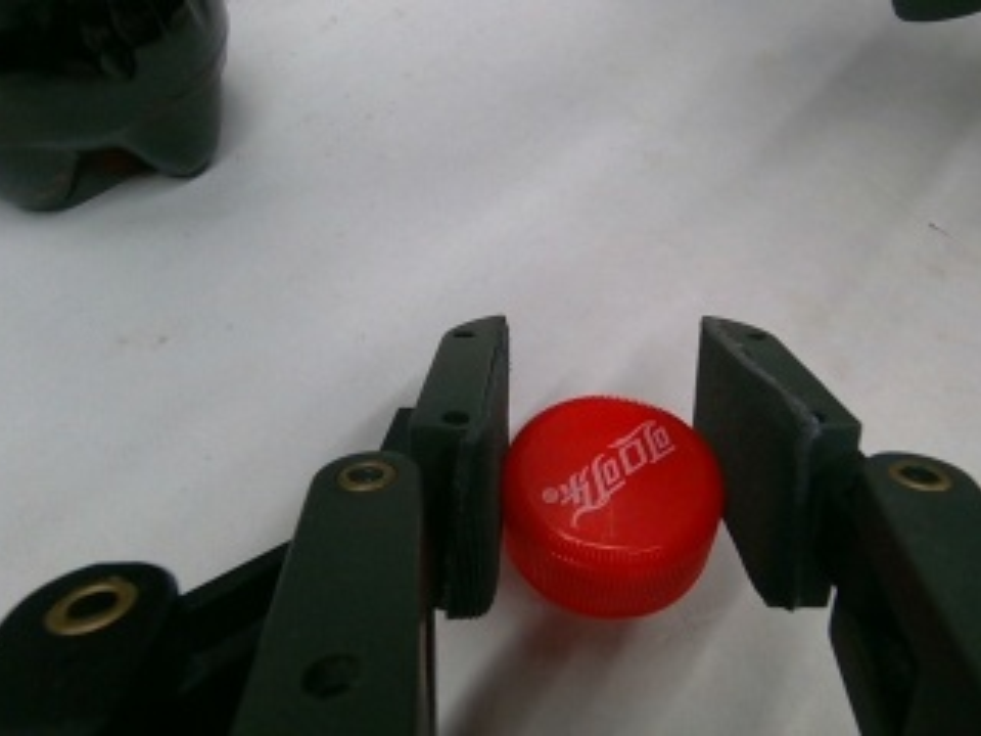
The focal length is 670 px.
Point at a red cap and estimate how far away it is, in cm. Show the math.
Pixel: (611, 504)
Edges: (613, 397), (613, 617)
Size in the image = 617 − 397 = 220 px
Physical size ≈ 2.8 cm
Depth = focal length × physical size / size in the image = 670 × 2.8 / 220 = 8.5 cm
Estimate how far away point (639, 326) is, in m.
0.136
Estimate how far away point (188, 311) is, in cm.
12.2
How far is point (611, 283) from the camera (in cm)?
14.0
